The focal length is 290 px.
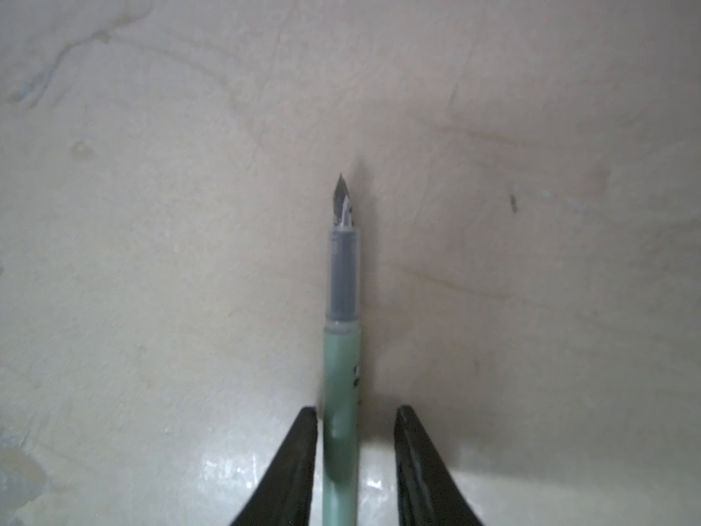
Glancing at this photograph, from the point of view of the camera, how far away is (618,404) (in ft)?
0.289

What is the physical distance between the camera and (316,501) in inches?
4.12

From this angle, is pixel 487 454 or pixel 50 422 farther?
pixel 50 422

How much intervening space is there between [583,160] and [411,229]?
2.11 inches

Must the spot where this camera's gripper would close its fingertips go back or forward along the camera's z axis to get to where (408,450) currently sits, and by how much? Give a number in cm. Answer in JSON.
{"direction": "back", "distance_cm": 1.8}

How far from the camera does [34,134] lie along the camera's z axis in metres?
0.117

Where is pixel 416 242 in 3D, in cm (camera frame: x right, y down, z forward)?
(2.1, -0.6, 9.5)

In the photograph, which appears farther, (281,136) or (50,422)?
(50,422)

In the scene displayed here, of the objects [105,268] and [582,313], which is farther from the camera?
[105,268]

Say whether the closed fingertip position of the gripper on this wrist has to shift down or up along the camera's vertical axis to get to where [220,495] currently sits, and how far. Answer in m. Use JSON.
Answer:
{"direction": "down", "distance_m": 0.031}

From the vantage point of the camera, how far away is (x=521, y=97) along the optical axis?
0.288 ft

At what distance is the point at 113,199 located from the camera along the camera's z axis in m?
0.112

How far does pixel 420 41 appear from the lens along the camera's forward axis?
9.2 centimetres

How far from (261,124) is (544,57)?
0.297 ft

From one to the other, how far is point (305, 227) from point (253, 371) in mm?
51

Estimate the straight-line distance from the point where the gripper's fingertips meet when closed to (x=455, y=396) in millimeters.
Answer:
34

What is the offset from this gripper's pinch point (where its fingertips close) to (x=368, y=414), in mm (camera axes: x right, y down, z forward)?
(5, -2, 5)

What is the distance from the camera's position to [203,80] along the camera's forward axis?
10.4 cm

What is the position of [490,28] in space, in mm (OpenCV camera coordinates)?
(43, -67, 88)

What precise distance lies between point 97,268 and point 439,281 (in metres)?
0.127

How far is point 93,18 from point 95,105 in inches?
1.15

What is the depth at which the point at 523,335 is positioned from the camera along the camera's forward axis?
0.299ft

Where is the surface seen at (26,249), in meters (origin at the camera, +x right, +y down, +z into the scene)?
(-0.128, -0.005, 0.120)

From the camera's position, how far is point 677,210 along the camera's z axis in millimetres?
83

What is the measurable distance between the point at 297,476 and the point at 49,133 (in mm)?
146
